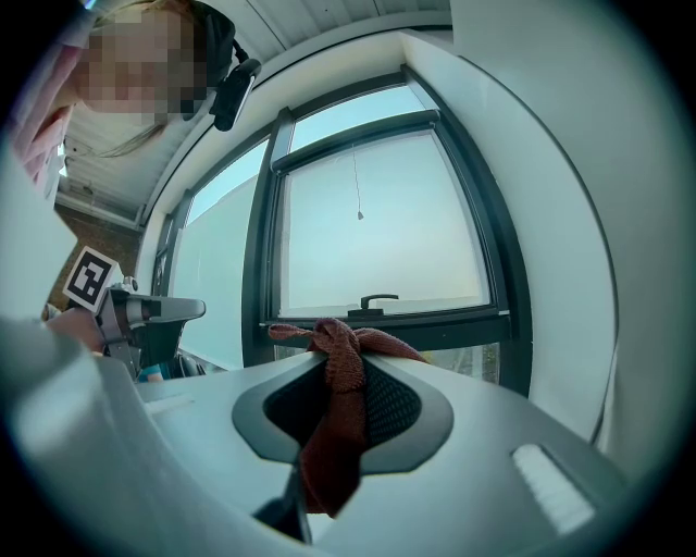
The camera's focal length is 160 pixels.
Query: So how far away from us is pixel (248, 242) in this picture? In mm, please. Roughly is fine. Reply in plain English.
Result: Measured from the camera, pixel (248, 242) is 671 mm away.
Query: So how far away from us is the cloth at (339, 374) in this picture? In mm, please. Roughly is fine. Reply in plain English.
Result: Measured from the camera, the cloth at (339, 374) is 87 mm away.
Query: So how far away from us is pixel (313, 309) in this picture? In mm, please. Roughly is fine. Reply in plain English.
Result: Measured from the camera, pixel (313, 309) is 627 mm away.
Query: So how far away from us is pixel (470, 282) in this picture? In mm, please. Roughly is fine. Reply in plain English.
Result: Measured from the camera, pixel (470, 282) is 455 mm away.
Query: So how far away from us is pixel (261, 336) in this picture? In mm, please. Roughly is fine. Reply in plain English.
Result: Measured from the camera, pixel (261, 336) is 606 mm away.
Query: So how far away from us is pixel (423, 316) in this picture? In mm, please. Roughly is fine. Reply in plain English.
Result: Measured from the camera, pixel (423, 316) is 434 mm away.
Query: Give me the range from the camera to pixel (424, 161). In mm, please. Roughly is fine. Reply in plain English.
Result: Pixel (424, 161) lies at roughly 567 mm from the camera.
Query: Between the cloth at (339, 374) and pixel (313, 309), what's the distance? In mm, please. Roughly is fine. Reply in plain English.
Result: The straight-line distance between the cloth at (339, 374) and pixel (313, 309) is 562 mm.
